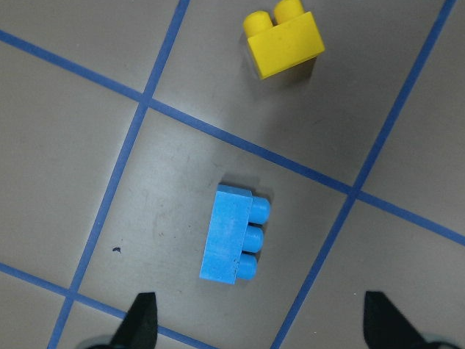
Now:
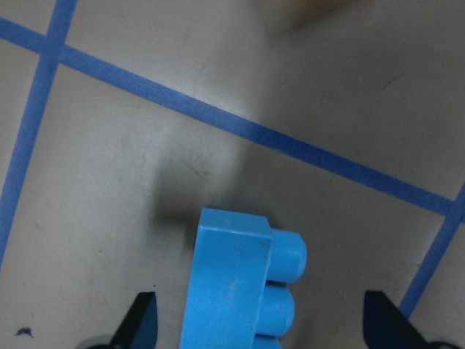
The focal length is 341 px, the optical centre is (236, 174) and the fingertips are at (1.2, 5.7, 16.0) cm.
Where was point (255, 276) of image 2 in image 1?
[243, 217]
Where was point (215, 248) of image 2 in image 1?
[223, 202]
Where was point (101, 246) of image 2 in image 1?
[162, 203]
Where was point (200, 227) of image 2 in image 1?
[216, 192]
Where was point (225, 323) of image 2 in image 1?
[227, 242]
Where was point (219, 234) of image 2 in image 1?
[225, 195]
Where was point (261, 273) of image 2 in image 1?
[246, 216]
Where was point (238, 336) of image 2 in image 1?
[233, 248]
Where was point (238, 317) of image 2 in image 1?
[233, 239]
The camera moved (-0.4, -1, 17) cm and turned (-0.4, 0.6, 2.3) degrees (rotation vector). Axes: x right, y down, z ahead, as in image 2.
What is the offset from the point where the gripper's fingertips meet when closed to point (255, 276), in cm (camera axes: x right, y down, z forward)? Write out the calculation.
Same point in image 1: (243, 217)
Lens distortion: small
With the camera's turn undone = (243, 217) rotated by (0.4, -0.6, -2.3) degrees = (241, 214)
Shift in y = 214 - 276 = -62 px
Pixels from centre = 214 - 174 = 40 px
Depth = (focal length * move down - pixels from centre * move ahead) / shift = (341 * (-1) - 40 * 17) / (-62) = (-341 - 680) / (-62) = -1021 / (-62) = 16.5 cm
Right of the camera = (x - centre x) * depth / focal length = (255 - 236) * 16.5 / 341 = 0.9 cm
Down from the camera = (y - centre y) * depth / focal length = (276 - 174) * 16.5 / 341 = 4.9 cm
From the fingertips = (right, down, depth) - fingertips = (0.9, 4.9, 16.5) - (1.2, 5.7, 16.0) = (-0.3, -0.8, 0.5) cm
Between the fingers? maybe
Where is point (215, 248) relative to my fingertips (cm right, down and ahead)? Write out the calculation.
Same point in image 1: (223, 202)
Lens distortion: small
With the camera's turn undone = (223, 202) rotated by (0.4, -0.6, -2.3) degrees = (221, 200)
Shift in y = 200 - 248 = -48 px
Pixels from centre = 200 - 174 = 26 px
Depth = (focal length * move down - pixels from centre * move ahead) / shift = (341 * (-1) - 26 * 17) / (-48) = (-341 - 442) / (-48) = -783 / (-48) = 16.3 cm
Right of the camera = (x - centre x) * depth / focal length = (215 - 236) * 16.3 / 341 = -1.0 cm
Down from the camera = (y - centre y) * depth / focal length = (248 - 174) * 16.3 / 341 = 3.5 cm
From the fingertips = (right, down, depth) - fingertips = (-1.0, 3.5, 16.3) - (1.2, 5.7, 16.0) = (-2.2, -2.2, 0.3) cm
Between the fingers? no
